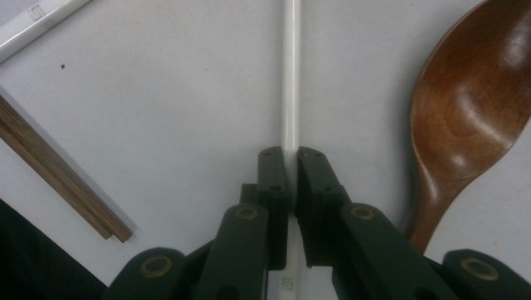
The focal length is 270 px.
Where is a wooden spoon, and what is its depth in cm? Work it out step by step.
Position in the image: (471, 109)
Endpoints: (411, 124), (523, 127)
Apparent size = sqrt((523 - 411)^2 + (127 - 124)^2) = 112 px
Physical size ≈ 3.9 cm
Depth = focal length * physical size / apparent size = 270 * 3.9 / 112 = 9.4 cm
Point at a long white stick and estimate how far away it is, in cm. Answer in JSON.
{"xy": [293, 65], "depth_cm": 10.6}
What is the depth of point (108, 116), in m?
0.111
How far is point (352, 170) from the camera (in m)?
0.111
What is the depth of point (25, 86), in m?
0.111
